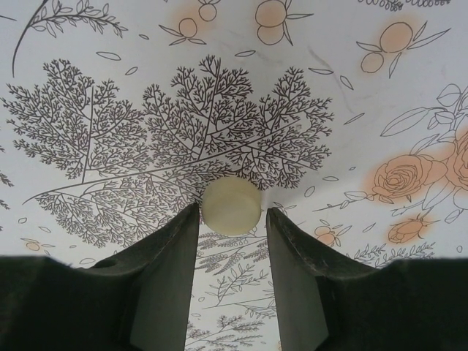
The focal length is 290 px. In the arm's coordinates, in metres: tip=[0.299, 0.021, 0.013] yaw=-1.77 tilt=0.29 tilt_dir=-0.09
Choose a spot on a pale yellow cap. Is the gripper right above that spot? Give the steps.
Pale yellow cap: pixel (231, 206)
Where the gripper would land: (232, 211)
Error right in the image ≈ 0.000 m
Error up in the image ≈ 0.009 m
Image right, in the arm's axes = (cos(yaw), sin(yaw)) = (cos(-1.77), sin(-1.77)) = (-0.198, -0.980)
Image up, in the arm's axes = (-sin(yaw), cos(yaw)) = (0.980, -0.198)
Move = error right · image right + error up · image up = 0.000 · (-0.198, -0.980) + 0.009 · (0.980, -0.198) = (0.009, -0.002) m
New position = tip + move = (0.299, 0.021) + (0.009, -0.002) = (0.308, 0.019) m
Distance to move = √(0.009² + (-0.002)²) = 0.009 m
Lined up (within 0.02 m)? 0.009 < 0.02, so yes
